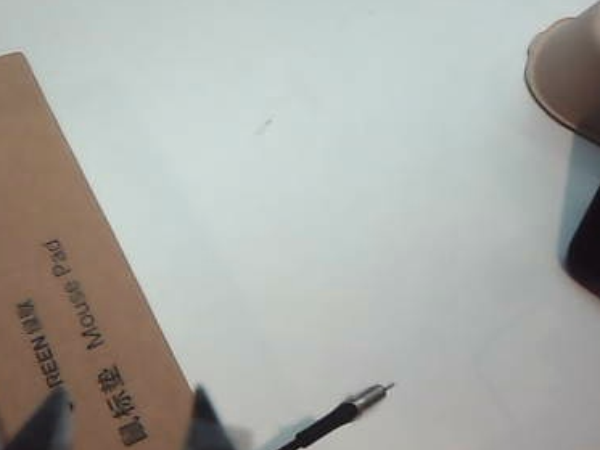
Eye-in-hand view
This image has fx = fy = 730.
<question>Looking at the image, how far left or right of the fingertips is the long tan cardboard box seen at (53, 307)?</question>
<answer>left by 49 millimeters</answer>
<question>What's the forward offset of the long tan cardboard box seen at (53, 307) from the fingertips along the tool axis?</question>
<answer>146 millimeters</answer>
